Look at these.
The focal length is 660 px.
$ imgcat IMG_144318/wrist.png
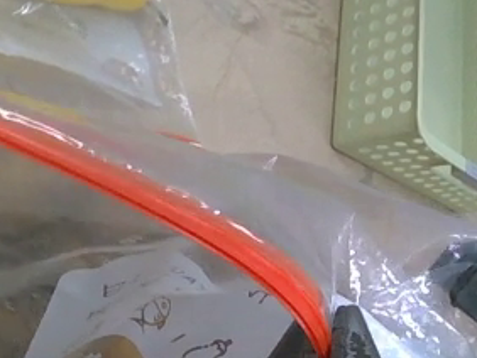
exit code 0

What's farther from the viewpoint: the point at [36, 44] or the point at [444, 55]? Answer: point at [444, 55]
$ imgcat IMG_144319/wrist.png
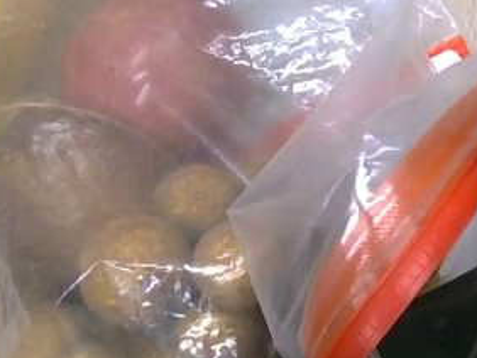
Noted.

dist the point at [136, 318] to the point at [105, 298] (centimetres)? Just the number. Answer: 1.1
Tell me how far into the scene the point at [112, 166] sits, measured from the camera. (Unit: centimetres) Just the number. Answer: 20.5
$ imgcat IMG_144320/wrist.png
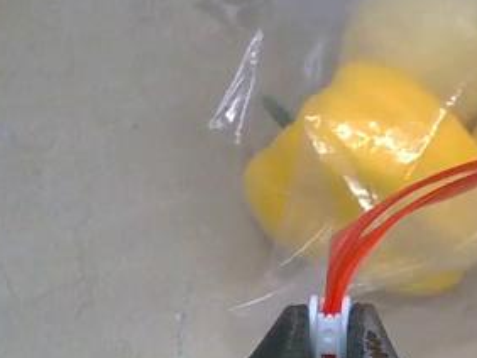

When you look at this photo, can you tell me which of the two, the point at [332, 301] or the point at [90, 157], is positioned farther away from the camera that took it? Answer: point at [90, 157]
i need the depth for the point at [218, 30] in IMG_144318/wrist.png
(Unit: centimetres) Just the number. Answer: 42.7
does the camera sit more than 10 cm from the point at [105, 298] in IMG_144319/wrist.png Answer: Yes
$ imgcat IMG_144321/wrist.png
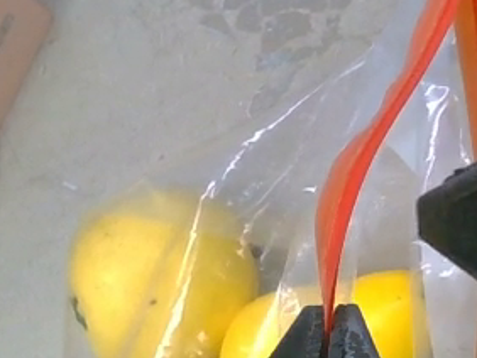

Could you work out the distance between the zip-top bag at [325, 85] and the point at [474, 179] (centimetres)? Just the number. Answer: 21.8
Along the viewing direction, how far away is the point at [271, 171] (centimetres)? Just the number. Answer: 33.7
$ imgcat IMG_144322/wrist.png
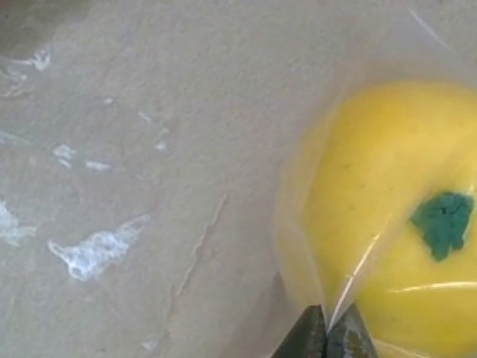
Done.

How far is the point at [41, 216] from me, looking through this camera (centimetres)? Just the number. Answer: 22.1
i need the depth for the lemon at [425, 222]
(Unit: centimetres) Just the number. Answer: 16.8
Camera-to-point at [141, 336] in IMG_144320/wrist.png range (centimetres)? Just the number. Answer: 26.8
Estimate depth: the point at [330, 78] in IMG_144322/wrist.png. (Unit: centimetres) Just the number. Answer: 23.1
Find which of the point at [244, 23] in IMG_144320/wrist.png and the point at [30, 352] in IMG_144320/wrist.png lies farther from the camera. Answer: point at [244, 23] in IMG_144320/wrist.png
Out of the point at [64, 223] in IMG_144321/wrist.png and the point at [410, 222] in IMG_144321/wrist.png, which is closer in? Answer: point at [410, 222] in IMG_144321/wrist.png
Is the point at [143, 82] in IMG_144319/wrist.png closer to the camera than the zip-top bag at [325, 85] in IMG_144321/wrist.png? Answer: Yes
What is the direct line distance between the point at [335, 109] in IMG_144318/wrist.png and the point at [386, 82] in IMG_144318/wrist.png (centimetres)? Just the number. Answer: 5.0
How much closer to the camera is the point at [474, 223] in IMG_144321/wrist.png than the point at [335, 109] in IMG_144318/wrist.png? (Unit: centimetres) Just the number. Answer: 35.4
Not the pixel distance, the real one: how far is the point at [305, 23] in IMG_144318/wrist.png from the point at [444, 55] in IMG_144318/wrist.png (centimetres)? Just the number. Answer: 20.2
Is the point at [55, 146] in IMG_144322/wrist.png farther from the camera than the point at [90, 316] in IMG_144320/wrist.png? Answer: No
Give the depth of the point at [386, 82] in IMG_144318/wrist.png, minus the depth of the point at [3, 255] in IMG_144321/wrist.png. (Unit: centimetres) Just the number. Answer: 7.0
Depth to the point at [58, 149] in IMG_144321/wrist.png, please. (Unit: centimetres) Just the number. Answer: 38.6
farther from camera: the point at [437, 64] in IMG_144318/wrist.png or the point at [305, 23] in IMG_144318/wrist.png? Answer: point at [437, 64] in IMG_144318/wrist.png
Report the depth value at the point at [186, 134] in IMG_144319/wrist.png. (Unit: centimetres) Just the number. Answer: 21.2
